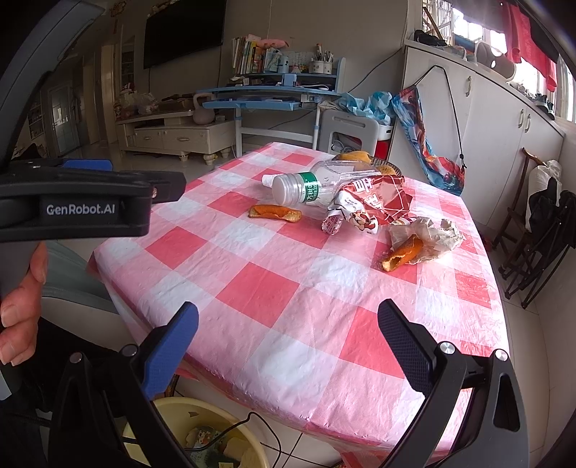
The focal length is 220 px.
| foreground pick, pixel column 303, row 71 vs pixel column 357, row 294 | Pixel column 357, row 294. |
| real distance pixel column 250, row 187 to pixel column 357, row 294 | 23.8 cm. |
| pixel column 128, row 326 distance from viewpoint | 25.7 cm. |
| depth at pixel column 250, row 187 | 34.4 cm. |
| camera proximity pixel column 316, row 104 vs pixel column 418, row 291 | Pixel column 418, row 291. |
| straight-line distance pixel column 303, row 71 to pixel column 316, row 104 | 35.1 cm. |
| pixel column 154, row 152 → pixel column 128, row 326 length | 196.5 cm. |
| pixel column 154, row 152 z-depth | 166.1 cm. |
